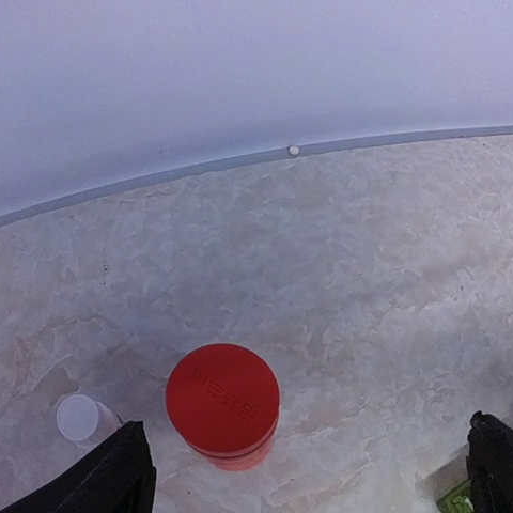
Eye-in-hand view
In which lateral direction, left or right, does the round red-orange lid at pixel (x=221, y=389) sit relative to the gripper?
left
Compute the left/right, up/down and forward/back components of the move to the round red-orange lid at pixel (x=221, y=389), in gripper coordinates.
left 3.7 cm / down 3.4 cm / forward 5.3 cm
